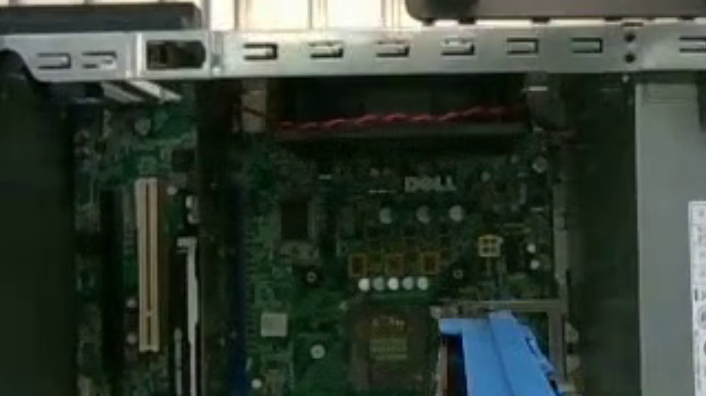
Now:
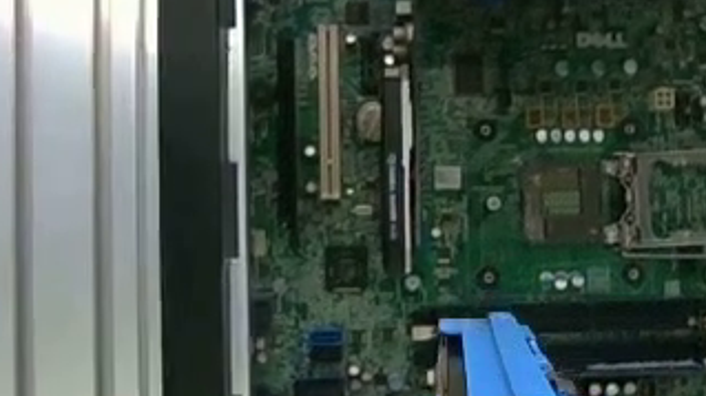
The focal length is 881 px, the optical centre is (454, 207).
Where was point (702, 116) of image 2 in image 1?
[531, 261]
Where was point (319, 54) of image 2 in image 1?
[139, 207]
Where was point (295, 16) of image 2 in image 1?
[122, 165]
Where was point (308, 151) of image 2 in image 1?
[130, 302]
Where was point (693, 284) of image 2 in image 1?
out of view
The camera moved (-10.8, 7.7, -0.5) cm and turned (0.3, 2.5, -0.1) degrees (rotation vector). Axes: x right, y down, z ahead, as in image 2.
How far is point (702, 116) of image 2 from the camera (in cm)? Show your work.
Match in image 1: (531, 261)
Lens distortion: small
Corrected for the turn = (531, 261) rotated by (-0.3, -2.5, 0.1) degrees = (492, 266)
Shift in x = 492 - 702 = -210 px
Pixels from centre = 492 - 454 = 38 px
Depth = (focal length × move right - pixels from centre × move ahead) / shift = (881 × (-10.8) - 38 × (-0.5)) / (-210) = (-9514.8 - (-19)) / (-210) = -9495.8 / (-210) = 45.2 cm
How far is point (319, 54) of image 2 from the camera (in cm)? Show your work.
Match in image 1: (139, 207)
Lens distortion: small
Corrected for the turn = (139, 207) rotated by (-0.3, -2.5, 0.1) degrees = (95, 211)
Shift in x = 95 - 319 = -224 px
Pixels from centre = 95 - 454 = -359 px
Depth = (focal length × move right - pixels from centre × move ahead) / shift = (881 × (-10.8) - (-359) × (-0.5)) / (-224) = (-9514.8 - 179.5) / (-224) = -9694.3 / (-224) = 43.3 cm
